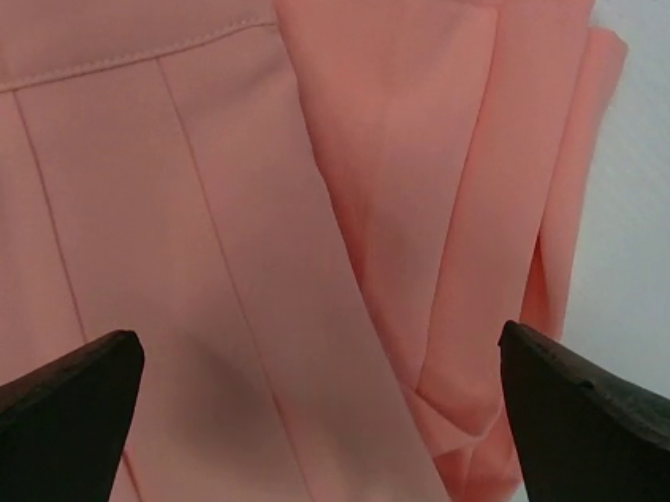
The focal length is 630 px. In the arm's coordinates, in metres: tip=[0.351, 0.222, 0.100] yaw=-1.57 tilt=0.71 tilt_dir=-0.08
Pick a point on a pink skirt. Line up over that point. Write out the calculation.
Pink skirt: at (68, 192)
Going straight down, the gripper lands at: (314, 296)
Gap right in the picture ~ -0.072 m
Gap up in the picture ~ 0.033 m
Picture right, in the arm's axes = (cos(yaw), sin(yaw)) = (cos(-1.57), sin(-1.57)) = (0.001, -1.000)
Picture up, in the arm's axes = (-sin(yaw), cos(yaw)) = (1.000, 0.001)
Move = gap right * picture right + gap up * picture up = -0.072 * (0.001, -1.000) + 0.033 * (1.000, 0.001) = (0.033, 0.072) m
Target = tip + move = (0.351, 0.222) + (0.033, 0.072) = (0.384, 0.294) m
Distance to move = sqrt(0.033**2 + 0.072**2) = 0.079 m
Lined up before moving (within 0.02 m)? 0.079 >= 0.02, so no
